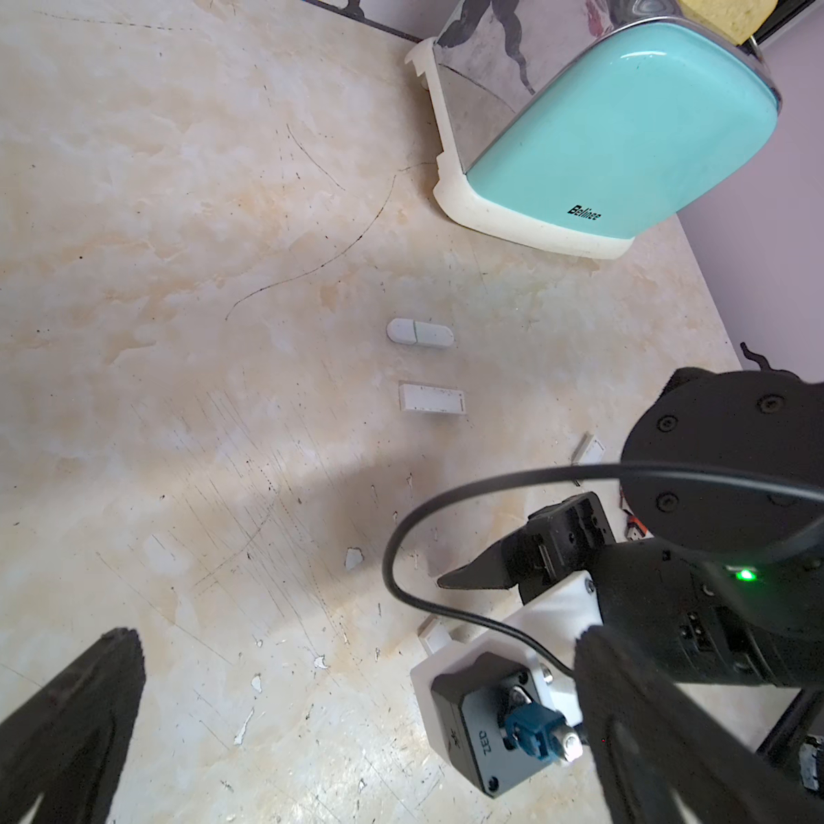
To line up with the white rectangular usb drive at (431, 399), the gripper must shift right.
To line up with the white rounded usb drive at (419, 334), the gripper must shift right.
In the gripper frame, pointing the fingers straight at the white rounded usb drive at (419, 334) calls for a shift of 5.0 centimetres right and 3.1 centimetres down.
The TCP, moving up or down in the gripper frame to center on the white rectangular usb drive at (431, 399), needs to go 6.8 centimetres down.
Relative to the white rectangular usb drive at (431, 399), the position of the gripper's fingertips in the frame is lower.
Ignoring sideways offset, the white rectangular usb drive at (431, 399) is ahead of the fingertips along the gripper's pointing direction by 24.0 centimetres.
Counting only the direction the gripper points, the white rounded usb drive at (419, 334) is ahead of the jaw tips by 27.1 centimetres.
